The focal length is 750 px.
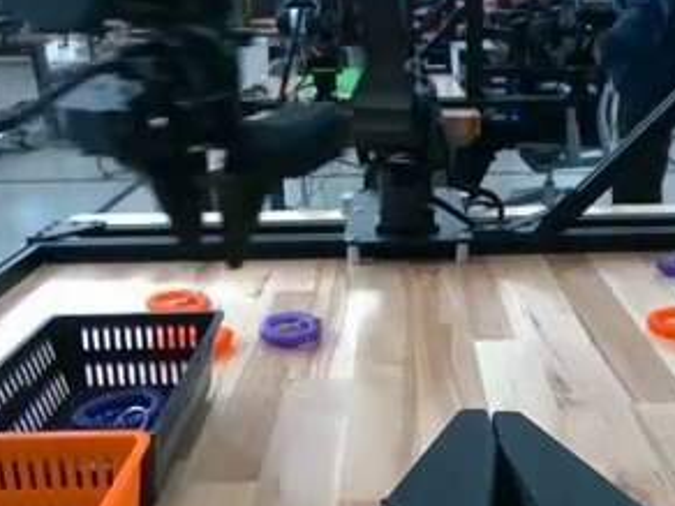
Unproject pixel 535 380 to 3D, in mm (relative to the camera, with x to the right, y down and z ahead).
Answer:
(134, 86, 492)

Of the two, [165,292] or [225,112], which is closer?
[225,112]

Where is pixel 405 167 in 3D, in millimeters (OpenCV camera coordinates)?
(68, -81, 728)

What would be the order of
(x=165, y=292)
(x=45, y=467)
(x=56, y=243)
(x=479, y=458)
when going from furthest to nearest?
(x=56, y=243), (x=165, y=292), (x=45, y=467), (x=479, y=458)

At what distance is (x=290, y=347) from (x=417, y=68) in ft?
0.995

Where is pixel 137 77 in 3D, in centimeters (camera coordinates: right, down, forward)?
(-10.4, -9.2, 42.5)

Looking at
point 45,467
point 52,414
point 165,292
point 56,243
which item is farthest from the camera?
point 56,243

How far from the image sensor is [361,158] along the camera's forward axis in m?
0.734

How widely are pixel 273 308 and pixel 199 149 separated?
22.8 centimetres

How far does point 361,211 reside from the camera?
788mm

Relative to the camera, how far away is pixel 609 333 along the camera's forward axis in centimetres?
55.4

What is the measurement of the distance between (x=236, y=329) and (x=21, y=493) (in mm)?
265

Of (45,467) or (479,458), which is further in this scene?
(45,467)

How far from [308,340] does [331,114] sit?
189mm

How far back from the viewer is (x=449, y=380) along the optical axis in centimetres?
50.1

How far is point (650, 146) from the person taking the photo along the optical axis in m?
0.731

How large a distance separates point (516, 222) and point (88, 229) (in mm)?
450

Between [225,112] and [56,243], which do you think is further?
[56,243]

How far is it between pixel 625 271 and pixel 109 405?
0.466m

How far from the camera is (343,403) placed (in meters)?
0.480

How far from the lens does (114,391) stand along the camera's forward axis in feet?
1.636

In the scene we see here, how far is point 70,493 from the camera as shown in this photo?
0.356 meters

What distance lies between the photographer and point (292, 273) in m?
0.724
